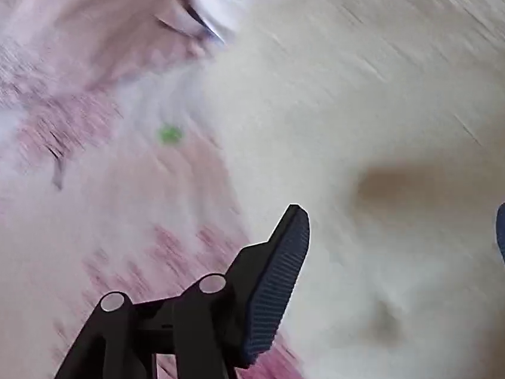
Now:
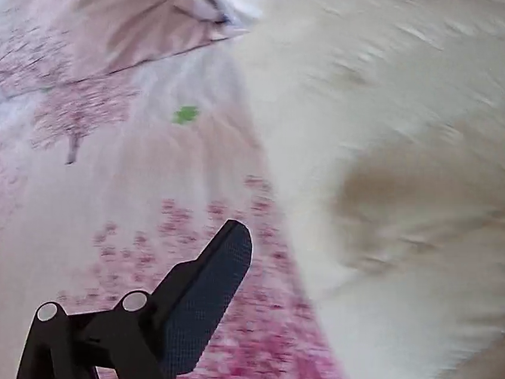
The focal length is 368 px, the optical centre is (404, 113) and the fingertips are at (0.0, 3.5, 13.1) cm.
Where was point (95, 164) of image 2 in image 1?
[83, 187]
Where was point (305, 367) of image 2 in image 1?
out of view
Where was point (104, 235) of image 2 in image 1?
[97, 263]
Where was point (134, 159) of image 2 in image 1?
[121, 182]
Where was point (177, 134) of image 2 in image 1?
[163, 156]
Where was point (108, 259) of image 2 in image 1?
[102, 287]
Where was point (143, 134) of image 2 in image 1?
[129, 155]
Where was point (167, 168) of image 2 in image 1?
[155, 192]
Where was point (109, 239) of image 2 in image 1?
[102, 267]
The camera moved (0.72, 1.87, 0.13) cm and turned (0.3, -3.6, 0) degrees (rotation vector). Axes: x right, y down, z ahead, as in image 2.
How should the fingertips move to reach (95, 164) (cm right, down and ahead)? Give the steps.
Match in image 1: (83, 187)
Lens distortion: too large to triangulate
Estimated depth ~ 21.0 cm
Right of the camera ~ -24.3 cm
Down from the camera ~ 4.0 cm
From the fingertips = (right, down, depth) - fingertips = (-24.3, 4.0, 21.0) - (0.0, 3.5, 13.1) = (-24.3, 0.5, 7.9) cm
Is that point where the fingertips would close? no
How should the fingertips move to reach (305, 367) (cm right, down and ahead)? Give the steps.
Match in image 1: out of view, so can't triangulate
Estimated depth ~ 15.1 cm
Right of the camera ~ -5.1 cm
Down from the camera ~ 13.1 cm
From the fingertips = (right, down, depth) - fingertips = (-5.1, 13.1, 15.1) - (0.0, 3.5, 13.1) = (-5.1, 9.6, 2.0) cm
Is that point where the fingertips would close? no
